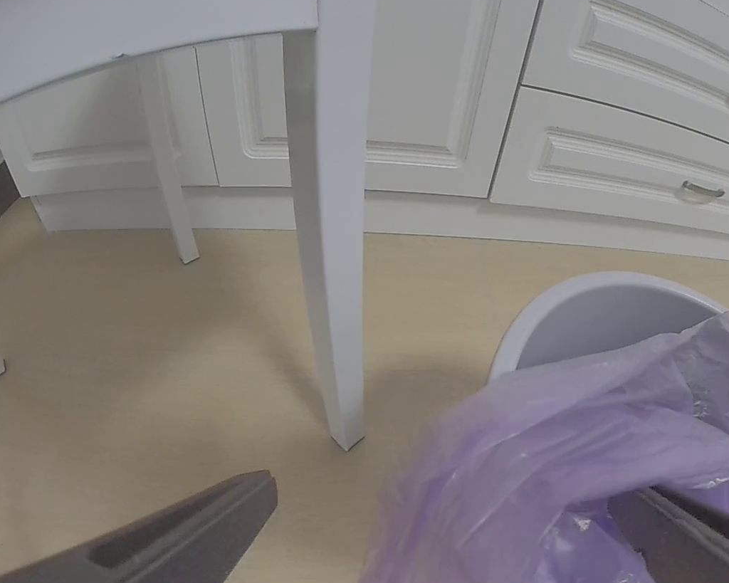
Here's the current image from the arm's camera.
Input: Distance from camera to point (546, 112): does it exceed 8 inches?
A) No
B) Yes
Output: B)
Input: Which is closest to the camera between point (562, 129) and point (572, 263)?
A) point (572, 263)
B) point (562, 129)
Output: B)
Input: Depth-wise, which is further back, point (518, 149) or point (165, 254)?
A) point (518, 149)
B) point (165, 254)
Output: B)
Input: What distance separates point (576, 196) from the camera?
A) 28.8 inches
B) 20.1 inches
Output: B)
